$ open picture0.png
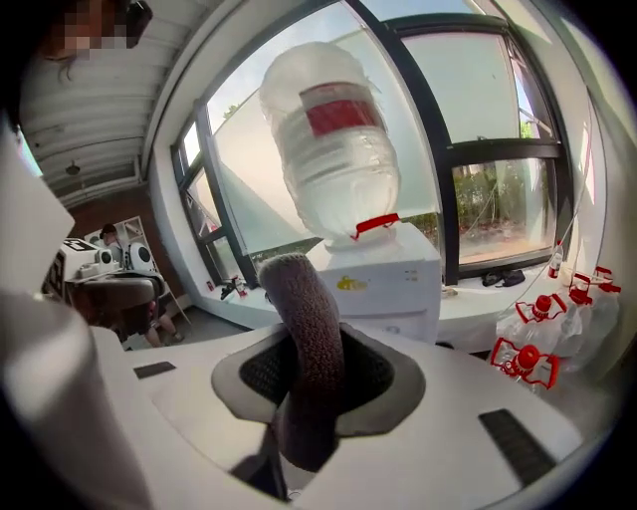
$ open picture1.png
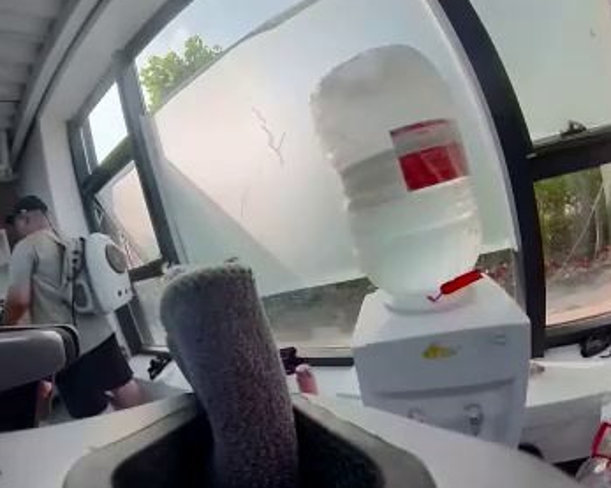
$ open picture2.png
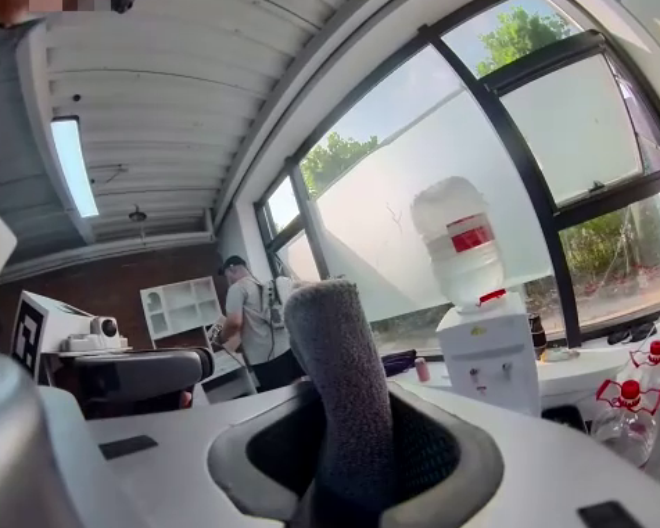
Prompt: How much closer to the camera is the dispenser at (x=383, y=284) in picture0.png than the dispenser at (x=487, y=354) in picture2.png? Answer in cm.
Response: 29.1

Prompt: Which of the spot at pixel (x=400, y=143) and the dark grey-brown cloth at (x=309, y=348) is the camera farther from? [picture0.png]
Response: spot at pixel (x=400, y=143)

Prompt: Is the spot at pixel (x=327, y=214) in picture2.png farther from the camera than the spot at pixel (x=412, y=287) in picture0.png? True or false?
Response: true

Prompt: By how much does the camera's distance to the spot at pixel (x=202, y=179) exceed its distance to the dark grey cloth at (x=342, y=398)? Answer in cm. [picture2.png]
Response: 235.9

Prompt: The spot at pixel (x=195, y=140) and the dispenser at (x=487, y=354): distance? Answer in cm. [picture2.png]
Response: 273.8

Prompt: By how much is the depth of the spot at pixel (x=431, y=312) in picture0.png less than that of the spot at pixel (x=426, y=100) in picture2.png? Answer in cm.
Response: 90.5

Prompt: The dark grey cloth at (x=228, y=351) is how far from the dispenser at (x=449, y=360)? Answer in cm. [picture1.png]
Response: 45.6

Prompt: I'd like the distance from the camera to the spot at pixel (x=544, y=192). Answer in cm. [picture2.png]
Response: 70.2

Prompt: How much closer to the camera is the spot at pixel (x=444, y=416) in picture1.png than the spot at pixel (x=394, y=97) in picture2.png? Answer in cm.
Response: 84.7

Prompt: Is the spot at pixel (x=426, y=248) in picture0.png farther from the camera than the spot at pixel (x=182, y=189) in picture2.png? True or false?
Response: false

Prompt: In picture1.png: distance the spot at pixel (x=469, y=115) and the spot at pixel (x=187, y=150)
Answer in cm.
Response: 135.3

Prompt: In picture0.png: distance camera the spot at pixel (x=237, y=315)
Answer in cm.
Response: 137.9

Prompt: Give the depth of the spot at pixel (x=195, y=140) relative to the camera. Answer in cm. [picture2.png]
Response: 181.3

